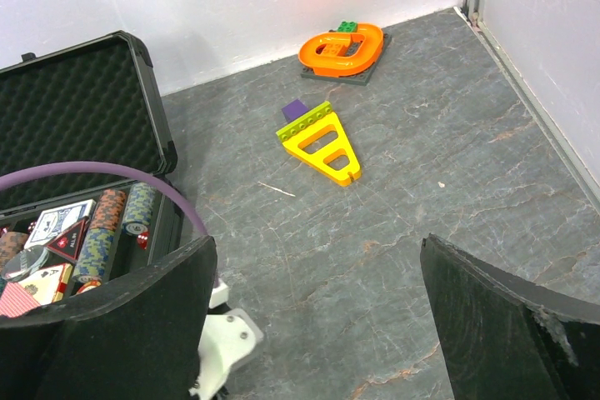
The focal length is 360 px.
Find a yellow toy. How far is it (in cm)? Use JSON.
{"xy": [319, 121], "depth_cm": 56.1}
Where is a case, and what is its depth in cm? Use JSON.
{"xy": [69, 107], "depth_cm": 54.5}
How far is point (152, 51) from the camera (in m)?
0.683
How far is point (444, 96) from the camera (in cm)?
54.8
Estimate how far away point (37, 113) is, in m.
0.552
